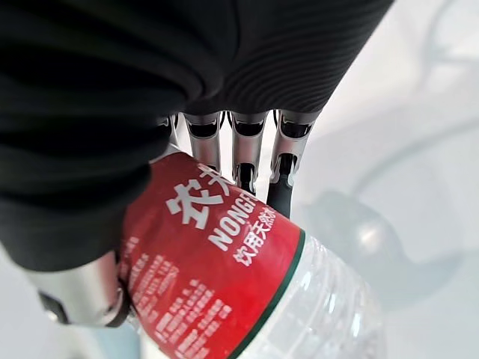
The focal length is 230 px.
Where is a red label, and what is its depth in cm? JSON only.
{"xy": [208, 252], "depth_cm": 7.8}
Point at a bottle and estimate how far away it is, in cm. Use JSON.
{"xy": [225, 280], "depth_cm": 7.7}
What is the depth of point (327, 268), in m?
0.09
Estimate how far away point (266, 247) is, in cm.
8.3
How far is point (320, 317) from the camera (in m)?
0.08
